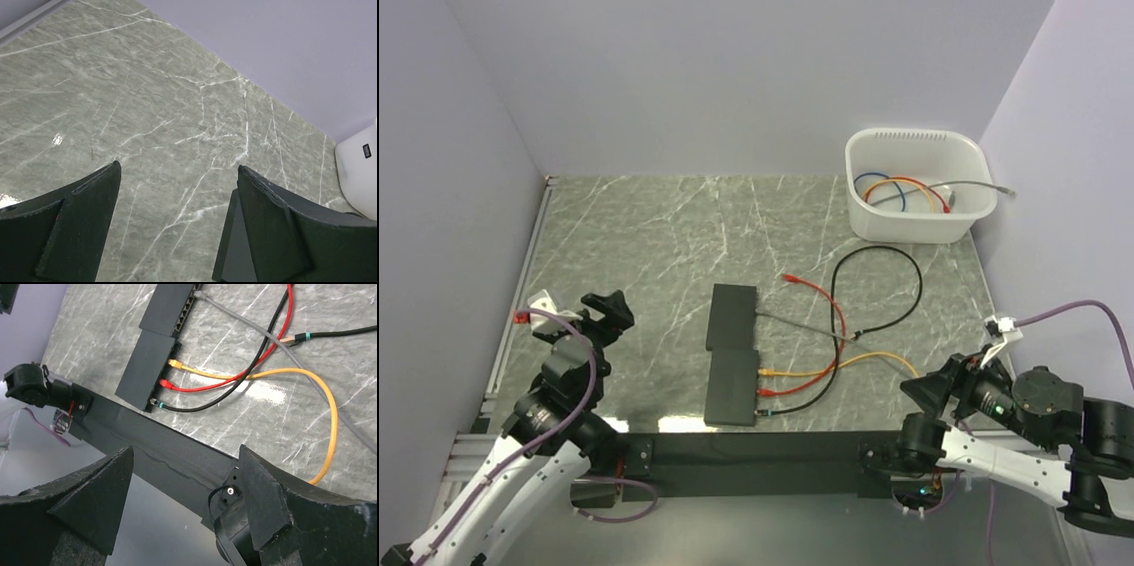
[INFO] approach-axis distance from the gripper tips to the teal-banded plug at pixel [292, 338]: 244 mm
[INFO] left/right shift for the teal-banded plug at pixel [292, 338]: Right by 155 mm
